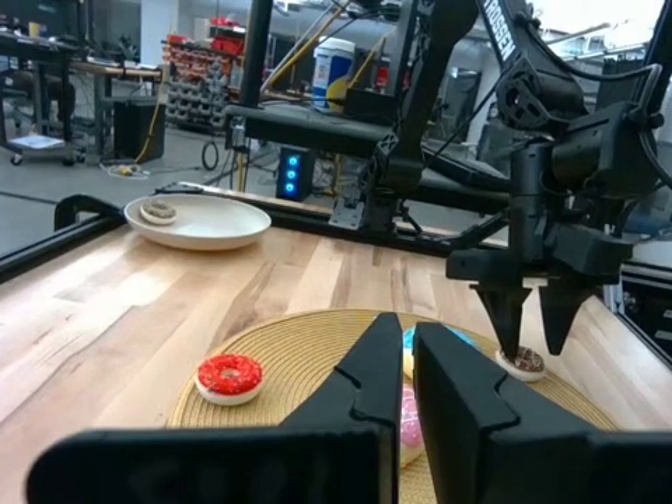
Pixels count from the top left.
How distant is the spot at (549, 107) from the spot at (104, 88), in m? Around 3.951 m, point to point.
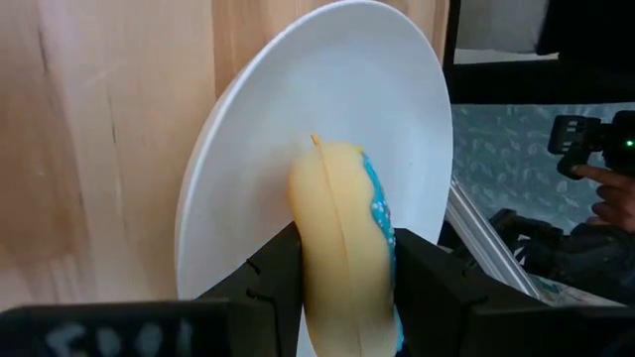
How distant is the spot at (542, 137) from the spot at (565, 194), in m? Around 0.340 m, point to point.
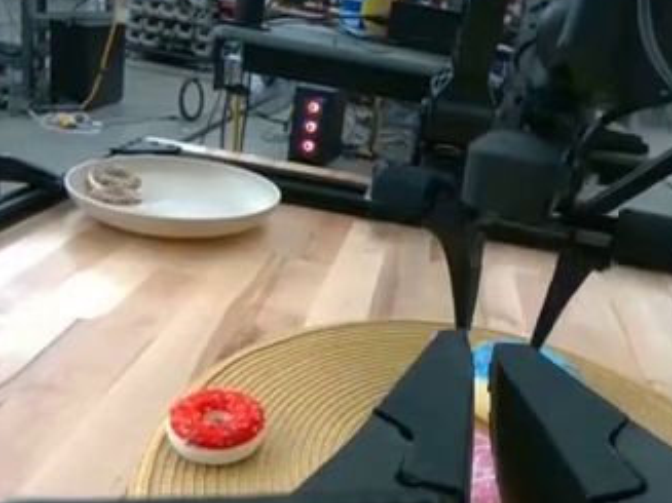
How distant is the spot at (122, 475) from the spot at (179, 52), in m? Around 4.495 m, point to point.
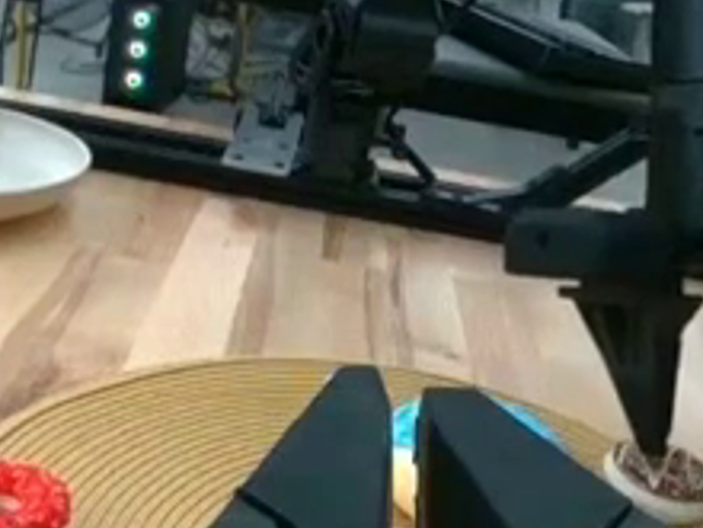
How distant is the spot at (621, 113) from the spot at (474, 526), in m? Around 0.726 m, point to point.
